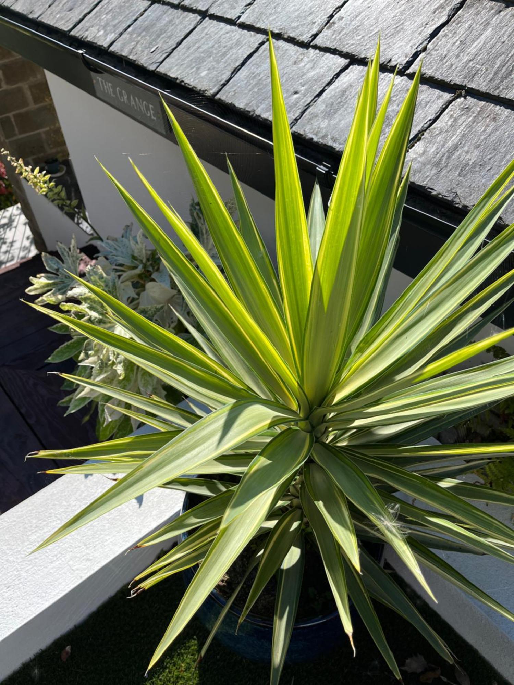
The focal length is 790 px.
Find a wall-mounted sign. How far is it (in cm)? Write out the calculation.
Pixel: (130, 100)
Edge pixels: (91, 75), (166, 128)
Apparent size = √((166 - 91)² + (128 - 75)²) = 92 px
True size ≈ 27.6 cm
Distance = focal length · true size / apparent size = 790 · 27.6 / 92 = 237.0 cm
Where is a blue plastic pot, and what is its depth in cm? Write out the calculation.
Pixel: (261, 629)
Edge pixels: (185, 585), (340, 645)
Apparent size = √((340 - 185)² + (645 - 585)²) = 166 px
True size ≈ 40.6 cm
Distance = focal length · true size / apparent size = 790 · 40.6 / 166 = 193.2 cm
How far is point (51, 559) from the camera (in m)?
2.148
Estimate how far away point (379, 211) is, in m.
1.567
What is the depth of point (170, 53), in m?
2.241
